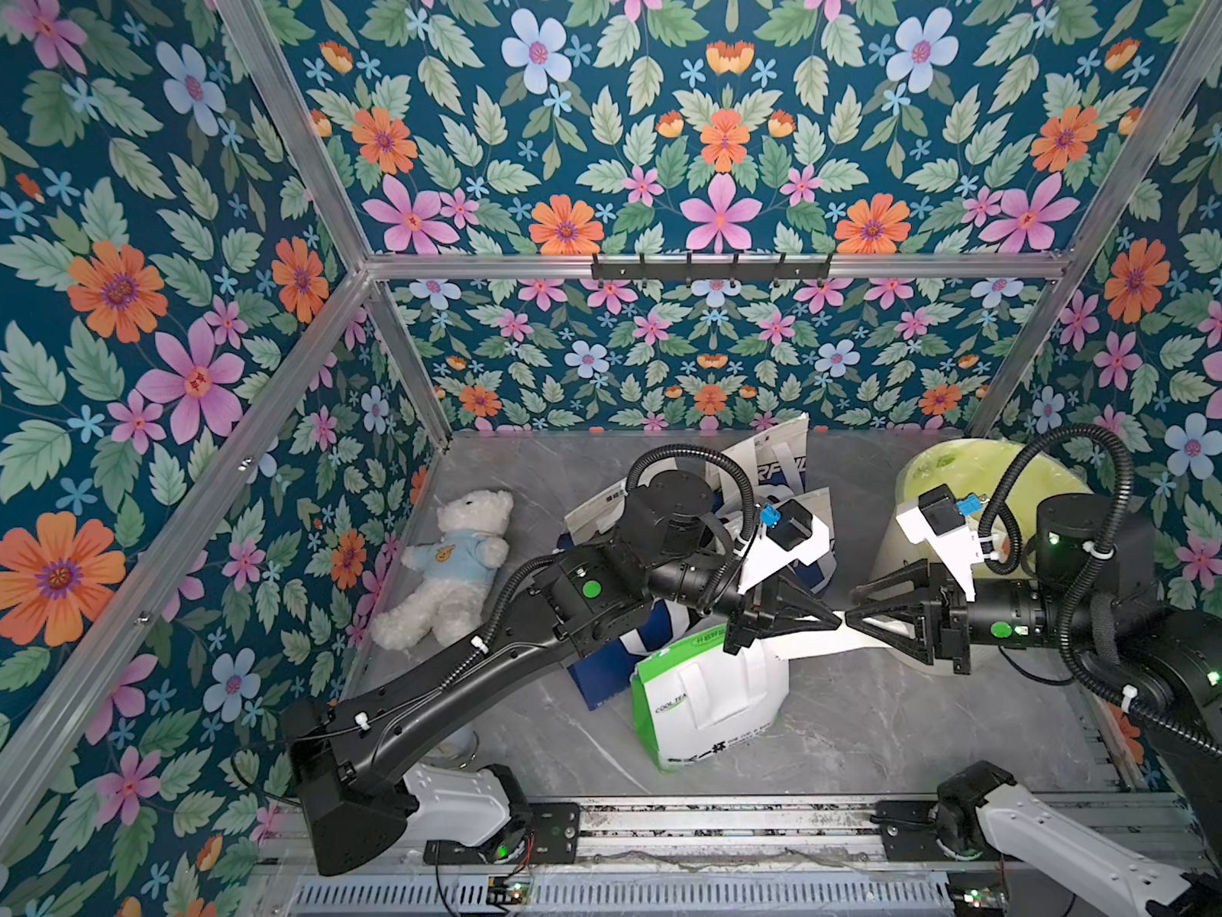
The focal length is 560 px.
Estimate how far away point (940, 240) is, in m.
0.932
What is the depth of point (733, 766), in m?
0.812
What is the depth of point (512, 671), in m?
0.434
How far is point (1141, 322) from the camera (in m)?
0.832
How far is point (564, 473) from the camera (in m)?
1.160
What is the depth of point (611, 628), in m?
0.466
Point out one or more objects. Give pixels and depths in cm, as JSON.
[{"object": "white teddy bear blue shirt", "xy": [444, 597], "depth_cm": 91.5}]
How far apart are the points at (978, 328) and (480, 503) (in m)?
0.981
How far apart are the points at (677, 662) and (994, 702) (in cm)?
54.0
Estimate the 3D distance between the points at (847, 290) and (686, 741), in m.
0.796
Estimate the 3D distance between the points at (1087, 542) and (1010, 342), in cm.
83.5
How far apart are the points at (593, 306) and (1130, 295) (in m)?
0.865
